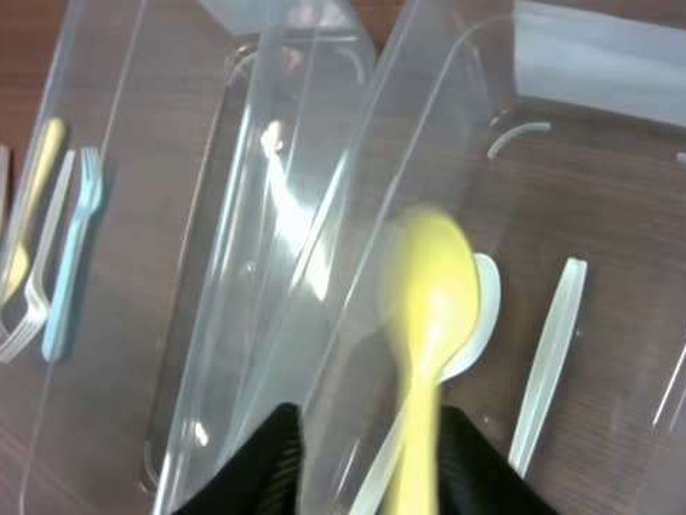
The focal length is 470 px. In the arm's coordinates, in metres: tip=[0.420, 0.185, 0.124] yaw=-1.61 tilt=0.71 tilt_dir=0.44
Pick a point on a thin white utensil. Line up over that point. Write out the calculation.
Thin white utensil: at (565, 305)
Where the gripper would land: (474, 381)
Error right in the image ≈ 0.041 m
Error up in the image ≈ 0.033 m
Image right, in the arm's axes = (cos(yaw), sin(yaw)) = (cos(-1.61), sin(-1.61)) = (-0.039, -0.999)
Image up, in the arm's axes = (-sin(yaw), cos(yaw)) = (0.999, -0.039)
Move = error right × image right + error up × image up = 0.041 × (-0.039, -0.999) + 0.033 × (0.999, -0.039) = (0.031, -0.042) m
Target = tip + move = (0.420, 0.185) + (0.031, -0.042) = (0.451, 0.143) m
Distance to move = √(0.031² + (-0.042)²) = 0.052 m
Lined up already (within 0.02 m)? 0.052 ≥ 0.02, so no
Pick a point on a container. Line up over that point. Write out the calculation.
Container: at (180, 73)
Where the gripper would land: (474, 381)
Error right in the image ≈ -0.206 m
Error up in the image ≈ 0.208 m
Image right, in the arm's axes = (cos(yaw), sin(yaw)) = (cos(-1.61), sin(-1.61)) = (-0.039, -0.999)
Image up, in the arm's axes = (-sin(yaw), cos(yaw)) = (0.999, -0.039)
Move = error right × image right + error up × image up = -0.206 × (-0.039, -0.999) + 0.208 × (0.999, -0.039) = (0.216, 0.198) m
Target = tip + move = (0.420, 0.185) + (0.216, 0.198) = (0.636, 0.383) m
Distance to move = √(0.216² + 0.198²) = 0.293 m
Lined up already (within 0.02 m)? 0.293 ≥ 0.02, so no
